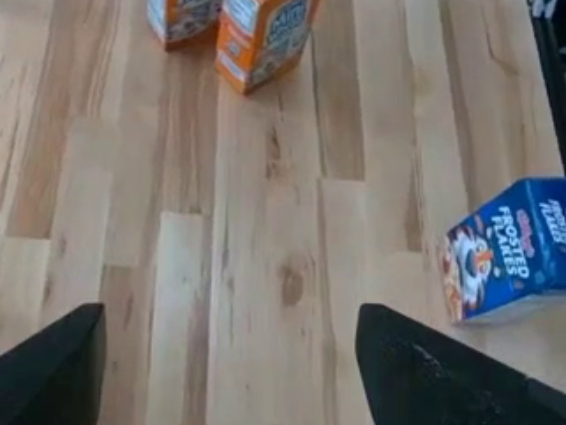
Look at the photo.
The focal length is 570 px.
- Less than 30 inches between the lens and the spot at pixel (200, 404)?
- Yes
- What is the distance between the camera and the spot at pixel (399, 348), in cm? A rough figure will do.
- The camera is 9 centimeters from the spot at pixel (399, 348).
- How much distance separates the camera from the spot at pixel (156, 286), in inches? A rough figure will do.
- Roughly 18 inches.
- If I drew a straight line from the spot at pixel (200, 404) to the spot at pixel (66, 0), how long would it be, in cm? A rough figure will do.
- Roughly 40 centimeters.
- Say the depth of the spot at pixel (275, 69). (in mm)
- Looks like 533 millimeters.
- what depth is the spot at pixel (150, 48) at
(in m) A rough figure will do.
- 0.54 meters, roughly.
